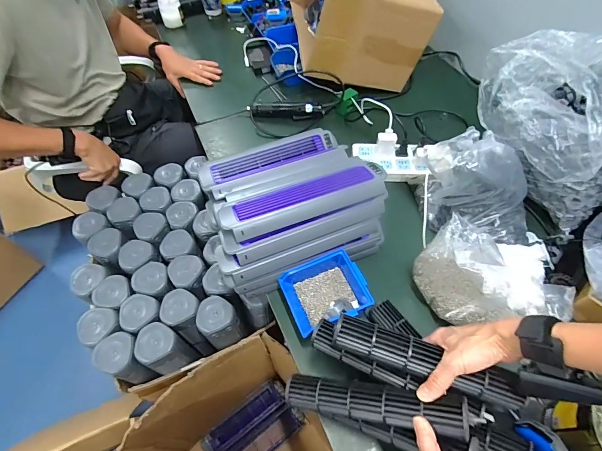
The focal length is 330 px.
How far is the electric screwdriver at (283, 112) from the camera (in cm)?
89.1
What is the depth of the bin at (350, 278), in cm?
59.3
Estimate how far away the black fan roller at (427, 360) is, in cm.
41.2
